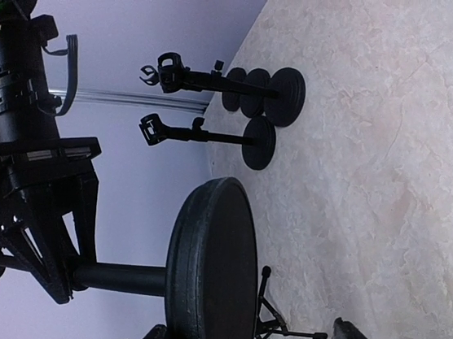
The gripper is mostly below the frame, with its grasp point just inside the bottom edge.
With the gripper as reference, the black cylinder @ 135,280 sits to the left.
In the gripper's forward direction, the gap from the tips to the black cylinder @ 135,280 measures 3.7 cm.
